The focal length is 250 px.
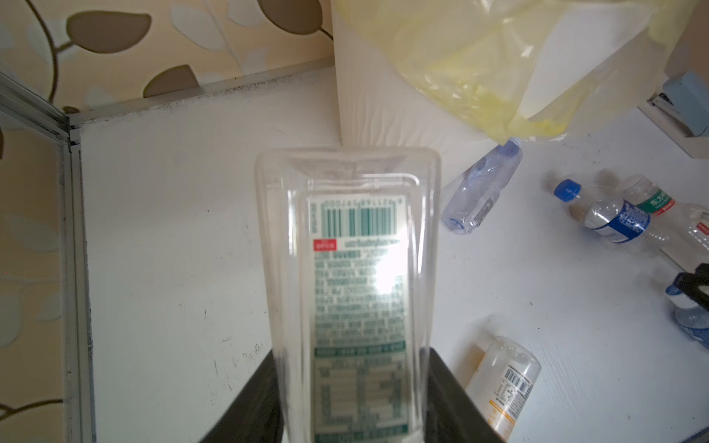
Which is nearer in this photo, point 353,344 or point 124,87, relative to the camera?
point 353,344

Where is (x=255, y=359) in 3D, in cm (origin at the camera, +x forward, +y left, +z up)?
(33.1, 13.1, -17.5)

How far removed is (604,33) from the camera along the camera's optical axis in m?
0.130

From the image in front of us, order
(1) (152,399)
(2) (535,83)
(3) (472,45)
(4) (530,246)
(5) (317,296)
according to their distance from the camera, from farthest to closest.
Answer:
(4) (530,246) → (1) (152,399) → (2) (535,83) → (3) (472,45) → (5) (317,296)

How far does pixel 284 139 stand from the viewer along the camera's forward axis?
0.414 meters

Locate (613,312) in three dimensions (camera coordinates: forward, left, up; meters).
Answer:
(0.373, -0.394, -0.130)

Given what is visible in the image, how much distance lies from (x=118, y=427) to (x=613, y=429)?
64.6 cm

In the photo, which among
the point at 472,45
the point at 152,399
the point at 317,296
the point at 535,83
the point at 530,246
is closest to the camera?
the point at 317,296

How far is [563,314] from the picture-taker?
368 mm

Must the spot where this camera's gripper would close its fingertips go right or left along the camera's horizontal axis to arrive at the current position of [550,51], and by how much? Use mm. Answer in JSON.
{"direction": "right", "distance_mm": 108}

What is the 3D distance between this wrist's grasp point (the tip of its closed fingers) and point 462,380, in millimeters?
325

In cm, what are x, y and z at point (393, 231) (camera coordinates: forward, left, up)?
(6.9, -1.1, -0.3)

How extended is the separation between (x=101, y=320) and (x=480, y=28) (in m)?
0.508

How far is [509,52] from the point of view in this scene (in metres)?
0.136

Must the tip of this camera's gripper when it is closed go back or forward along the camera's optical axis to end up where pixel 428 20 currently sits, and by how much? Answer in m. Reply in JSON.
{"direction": "forward", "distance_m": 0.040}

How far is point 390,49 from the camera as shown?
0.162 meters

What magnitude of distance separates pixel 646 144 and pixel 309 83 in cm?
62.2

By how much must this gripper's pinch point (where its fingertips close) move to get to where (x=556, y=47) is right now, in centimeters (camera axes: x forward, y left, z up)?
(4.0, -11.1, 13.9)

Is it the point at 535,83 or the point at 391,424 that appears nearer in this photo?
the point at 391,424

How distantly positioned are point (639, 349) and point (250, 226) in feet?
1.968

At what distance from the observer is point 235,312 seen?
345mm

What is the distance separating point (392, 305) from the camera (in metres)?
0.071

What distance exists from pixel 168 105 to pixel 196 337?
35.6cm

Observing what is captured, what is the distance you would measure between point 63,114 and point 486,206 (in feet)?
2.271

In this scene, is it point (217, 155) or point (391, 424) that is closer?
point (391, 424)

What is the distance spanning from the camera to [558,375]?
1.139ft

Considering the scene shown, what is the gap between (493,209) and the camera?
1.319 feet
